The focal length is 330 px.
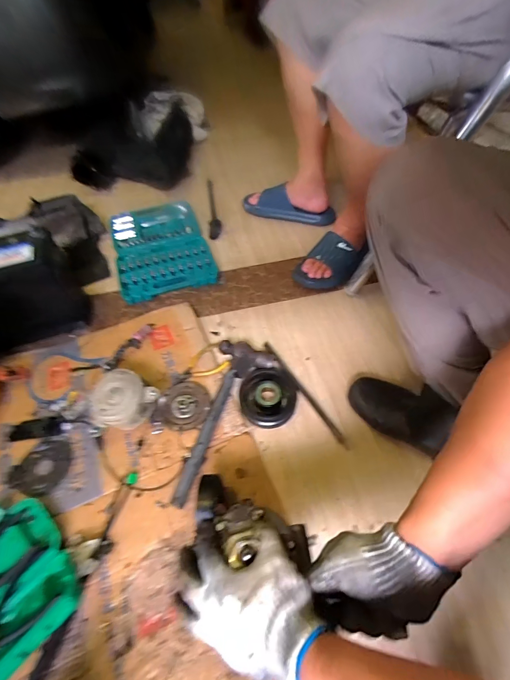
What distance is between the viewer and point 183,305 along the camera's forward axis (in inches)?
31.64

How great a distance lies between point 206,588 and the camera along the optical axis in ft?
1.107

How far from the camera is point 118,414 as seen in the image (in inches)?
22.96

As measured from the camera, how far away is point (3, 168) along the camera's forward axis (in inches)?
49.35

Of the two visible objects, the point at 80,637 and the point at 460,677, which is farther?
the point at 80,637

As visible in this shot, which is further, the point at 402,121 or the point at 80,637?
the point at 402,121

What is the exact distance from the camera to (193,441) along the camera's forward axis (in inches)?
24.07

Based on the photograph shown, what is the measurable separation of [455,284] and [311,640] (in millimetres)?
354

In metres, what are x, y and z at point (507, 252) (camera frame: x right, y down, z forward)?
(0.244, -0.084, 0.322)

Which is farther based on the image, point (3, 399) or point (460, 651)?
point (3, 399)

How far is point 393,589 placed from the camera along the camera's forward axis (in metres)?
0.285

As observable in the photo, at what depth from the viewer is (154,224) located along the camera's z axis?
103.2 cm

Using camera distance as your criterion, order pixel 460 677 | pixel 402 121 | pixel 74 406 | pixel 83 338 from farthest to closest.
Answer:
pixel 83 338 > pixel 74 406 > pixel 402 121 > pixel 460 677

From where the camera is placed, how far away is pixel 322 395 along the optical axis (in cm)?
66.5

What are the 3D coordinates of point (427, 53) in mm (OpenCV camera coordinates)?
(238, -397, 463)

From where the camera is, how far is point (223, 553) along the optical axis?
1.190 ft

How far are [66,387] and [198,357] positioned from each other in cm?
27.6

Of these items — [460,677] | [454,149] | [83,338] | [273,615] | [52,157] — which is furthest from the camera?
[52,157]

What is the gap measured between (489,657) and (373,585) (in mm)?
308

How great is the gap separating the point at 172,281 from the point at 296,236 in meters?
0.405

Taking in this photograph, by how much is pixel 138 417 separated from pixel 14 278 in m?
0.384

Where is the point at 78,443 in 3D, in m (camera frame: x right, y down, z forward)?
(-0.325, 0.190, 0.615)

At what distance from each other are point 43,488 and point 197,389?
0.303 meters
